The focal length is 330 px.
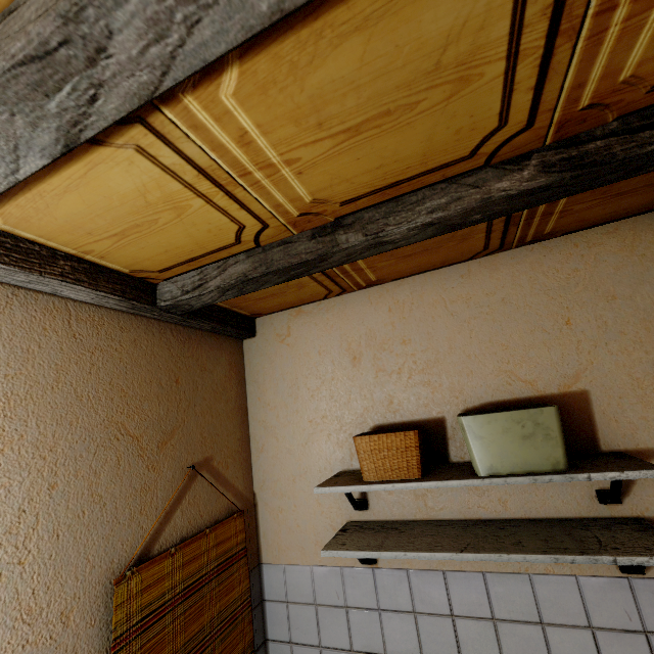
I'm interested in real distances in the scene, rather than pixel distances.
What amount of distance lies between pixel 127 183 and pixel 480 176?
40.9 inches

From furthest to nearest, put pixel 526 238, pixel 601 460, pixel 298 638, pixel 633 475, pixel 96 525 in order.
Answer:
pixel 298 638 > pixel 526 238 > pixel 601 460 > pixel 96 525 > pixel 633 475

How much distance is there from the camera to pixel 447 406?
1.66 metres

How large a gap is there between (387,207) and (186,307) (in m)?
1.01

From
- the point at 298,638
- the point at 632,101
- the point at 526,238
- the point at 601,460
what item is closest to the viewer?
the point at 632,101

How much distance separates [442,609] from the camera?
1.51 m

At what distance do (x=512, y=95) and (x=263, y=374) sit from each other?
1.80 meters

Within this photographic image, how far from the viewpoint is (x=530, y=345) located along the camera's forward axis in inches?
61.7

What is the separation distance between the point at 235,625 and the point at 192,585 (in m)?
0.40

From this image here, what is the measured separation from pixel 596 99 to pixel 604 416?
124 cm

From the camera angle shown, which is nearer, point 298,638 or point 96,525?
point 96,525

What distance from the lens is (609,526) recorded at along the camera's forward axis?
1.27 metres

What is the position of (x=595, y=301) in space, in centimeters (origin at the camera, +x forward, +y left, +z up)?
(150, -123, 11)

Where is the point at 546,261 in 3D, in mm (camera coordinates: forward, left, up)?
(1607, -1077, 324)

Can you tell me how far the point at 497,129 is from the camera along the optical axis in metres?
0.88

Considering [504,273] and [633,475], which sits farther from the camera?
[504,273]

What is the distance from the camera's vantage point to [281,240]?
1.28 meters

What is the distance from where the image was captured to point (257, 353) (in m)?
2.16

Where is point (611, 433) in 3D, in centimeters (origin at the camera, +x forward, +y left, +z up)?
(140, -121, -46)

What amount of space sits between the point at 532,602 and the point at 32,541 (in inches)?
74.6

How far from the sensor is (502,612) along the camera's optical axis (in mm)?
1428

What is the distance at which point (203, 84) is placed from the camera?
0.66 meters
